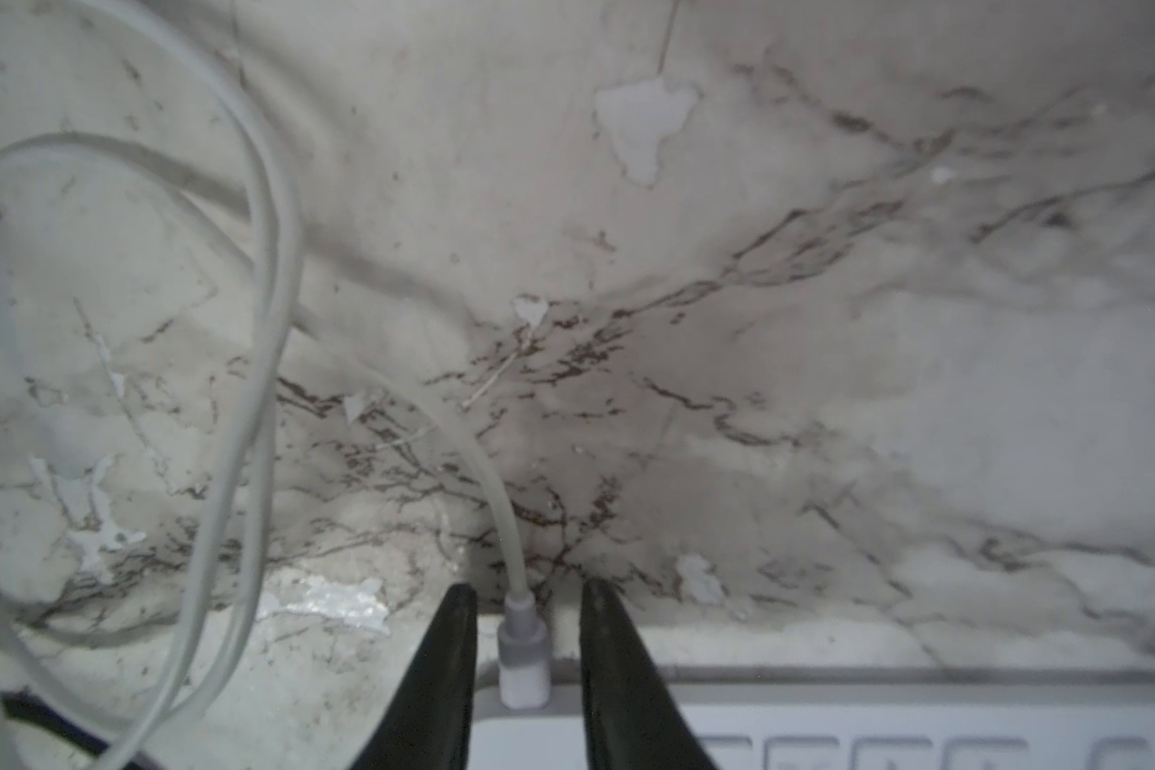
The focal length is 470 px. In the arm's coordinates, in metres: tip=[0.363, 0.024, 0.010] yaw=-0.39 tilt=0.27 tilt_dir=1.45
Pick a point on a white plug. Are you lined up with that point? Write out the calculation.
White plug: pixel (524, 664)
Going straight down, the gripper lands at: (518, 614)
Offset right in the picture ≈ 0.002 m
Offset up in the picture ≈ -0.009 m
Picture right, in the arm's axes = (cos(yaw), sin(yaw)) = (cos(-0.39), sin(-0.39)) = (0.925, -0.380)
Picture up, in the arm's axes = (-sin(yaw), cos(yaw)) = (0.380, 0.925)
Move = offset right × picture right + offset up × picture up = 0.002 × (0.925, -0.380) + (-0.009) × (0.380, 0.925) = (-0.002, -0.009) m
Target = tip + move = (0.363, 0.024) + (-0.002, -0.009) = (0.361, 0.015) m
Length of the move = √((-0.002)² + (-0.009)²) = 0.009 m
Lined up (within 0.02 m)? 0.009 < 0.02, so yes
